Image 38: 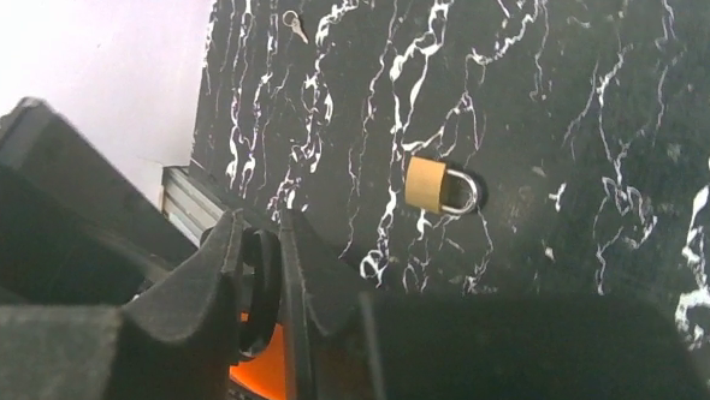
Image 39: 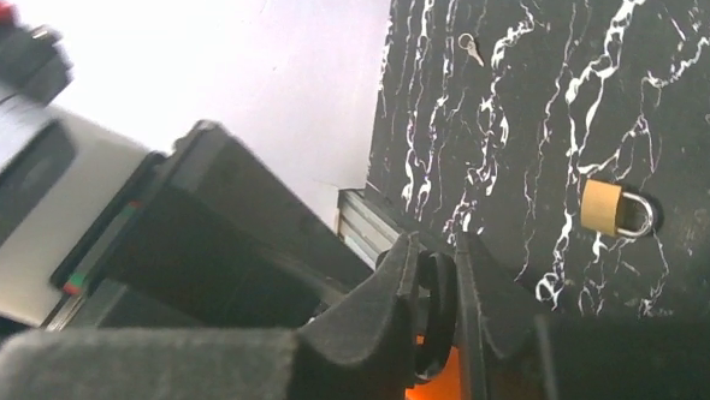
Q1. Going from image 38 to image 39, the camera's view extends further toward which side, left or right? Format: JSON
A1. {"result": "left"}

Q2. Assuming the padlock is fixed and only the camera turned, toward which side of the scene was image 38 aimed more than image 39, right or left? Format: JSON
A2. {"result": "right"}

